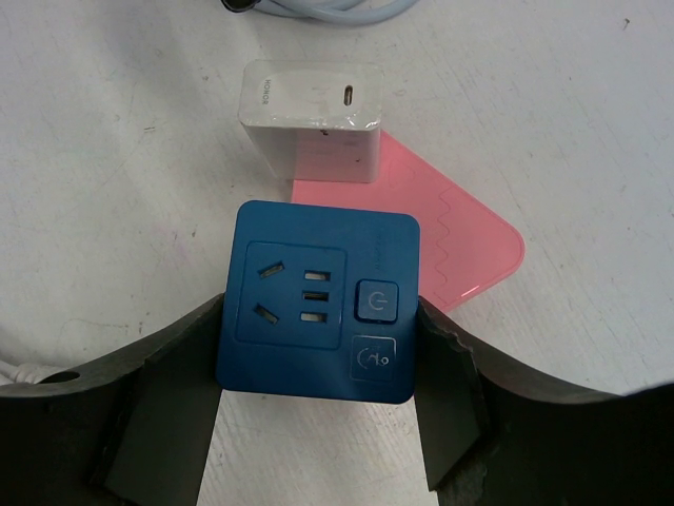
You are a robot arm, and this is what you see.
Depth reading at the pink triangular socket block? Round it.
0.20 m
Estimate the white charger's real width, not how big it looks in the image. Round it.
0.05 m
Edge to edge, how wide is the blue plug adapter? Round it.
0.06 m
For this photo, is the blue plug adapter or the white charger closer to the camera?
the blue plug adapter
